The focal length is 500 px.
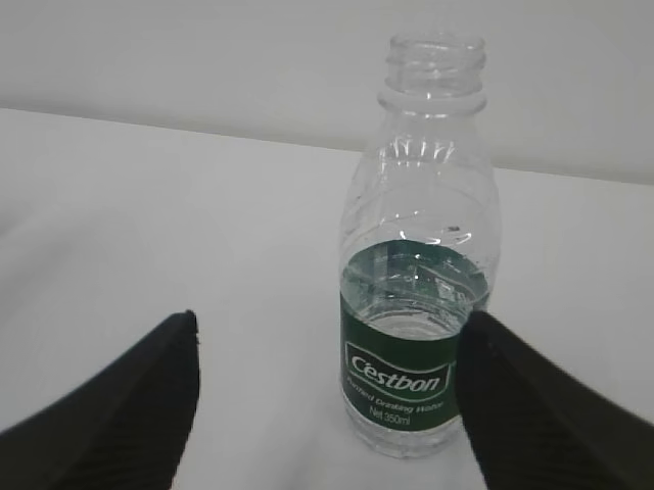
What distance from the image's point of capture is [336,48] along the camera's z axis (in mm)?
447

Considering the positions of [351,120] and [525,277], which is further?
[351,120]

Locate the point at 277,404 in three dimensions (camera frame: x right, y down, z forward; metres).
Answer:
(-0.025, 0.088, 0.248)

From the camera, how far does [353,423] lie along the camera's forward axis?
0.723 ft

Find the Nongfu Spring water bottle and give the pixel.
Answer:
(420, 256)

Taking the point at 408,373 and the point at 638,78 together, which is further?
the point at 638,78

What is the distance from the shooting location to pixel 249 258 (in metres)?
0.346

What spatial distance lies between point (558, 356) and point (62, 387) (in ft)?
0.845

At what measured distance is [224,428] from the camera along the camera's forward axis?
237 millimetres

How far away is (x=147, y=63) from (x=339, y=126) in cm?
21.1

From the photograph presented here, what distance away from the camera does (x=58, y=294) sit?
12.47 inches

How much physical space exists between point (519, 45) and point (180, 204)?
0.979 ft

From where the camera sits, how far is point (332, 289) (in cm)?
31.7

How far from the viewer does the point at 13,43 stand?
1.836ft

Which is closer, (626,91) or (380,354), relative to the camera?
(380,354)

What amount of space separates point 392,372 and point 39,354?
0.204 metres

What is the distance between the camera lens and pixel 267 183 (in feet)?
1.423

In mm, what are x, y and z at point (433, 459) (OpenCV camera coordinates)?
(46, 102, 221)
